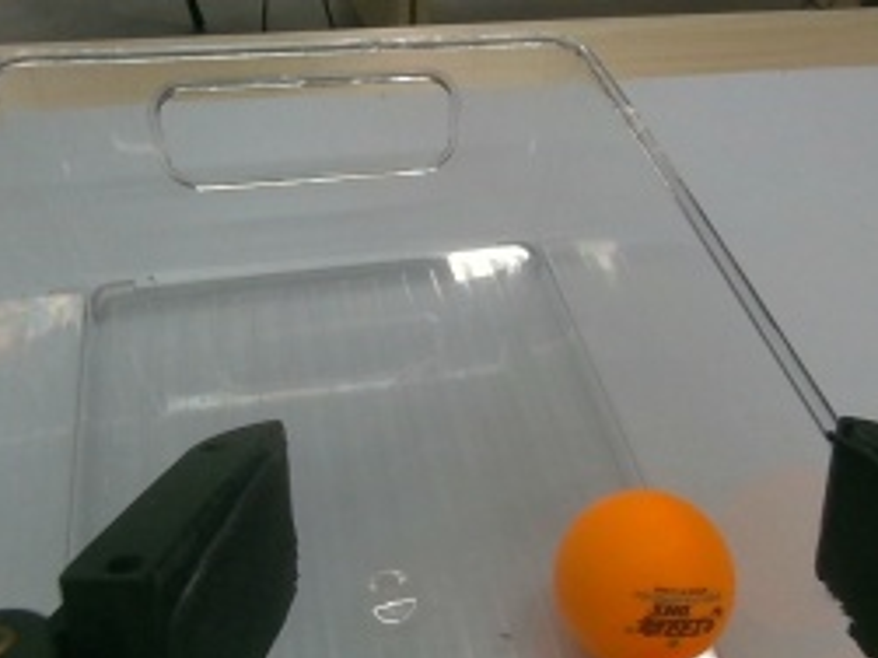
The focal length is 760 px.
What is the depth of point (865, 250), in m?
0.289
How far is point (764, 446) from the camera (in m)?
0.227
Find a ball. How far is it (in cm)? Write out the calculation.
Pixel: (648, 579)
Opposite edges: (564, 620), (721, 542)
Size in the image = sqrt((721 - 564)^2 + (620 - 542)^2) = 175 px
Physical size ≈ 3.8 cm
Distance = focal length * physical size / size in the image = 760 * 3.8 / 175 = 16.5 cm
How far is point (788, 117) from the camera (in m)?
0.341
